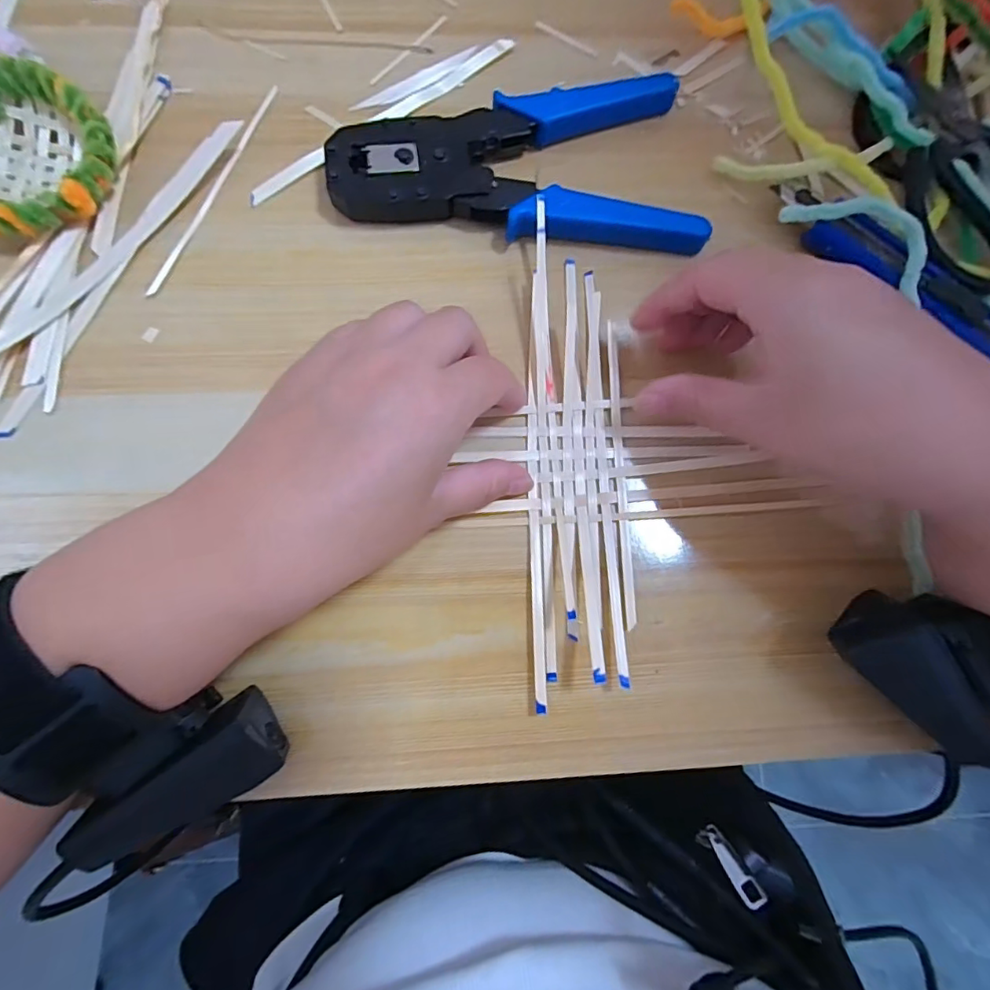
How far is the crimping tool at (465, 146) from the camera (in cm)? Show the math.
Edges: (323, 151), (671, 108)
Actual size parallel to the image plane ~ 18.7 cm
Size in the image = sqrt((671 - 323)**2 + (151 - 108)**2) = 351 px
Focal length ~ 510 px
Distance from the camera = focal length * actual size / size in the image = 510 * 18.7 / 351 = 27.2 cm
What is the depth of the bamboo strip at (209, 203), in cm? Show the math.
Edges: (277, 88), (148, 298)
Actual size parallel to the image plane ~ 12.9 cm
Size in the image = sqrt((277 - 148)**2 + (298 - 88)**2) = 246 px
Distance from the camera = focal length * actual size / size in the image = 510 * 12.9 / 246 = 26.7 cm
